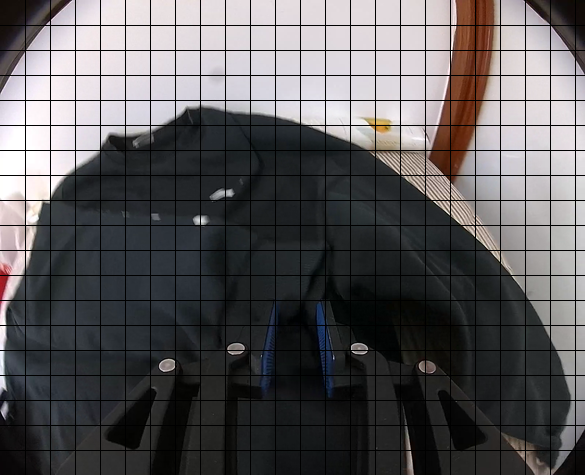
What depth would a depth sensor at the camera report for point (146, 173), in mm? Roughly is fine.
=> 278
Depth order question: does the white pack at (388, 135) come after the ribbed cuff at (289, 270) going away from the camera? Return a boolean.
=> True
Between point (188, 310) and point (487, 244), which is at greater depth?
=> point (487, 244)
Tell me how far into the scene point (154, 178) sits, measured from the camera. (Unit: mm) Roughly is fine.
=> 277
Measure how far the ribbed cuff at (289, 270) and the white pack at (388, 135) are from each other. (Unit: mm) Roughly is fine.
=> 327
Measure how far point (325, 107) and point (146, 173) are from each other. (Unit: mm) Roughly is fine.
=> 319
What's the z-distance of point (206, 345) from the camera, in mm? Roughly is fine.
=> 131
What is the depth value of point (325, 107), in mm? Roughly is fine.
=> 343
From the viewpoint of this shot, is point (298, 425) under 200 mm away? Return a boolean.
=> True
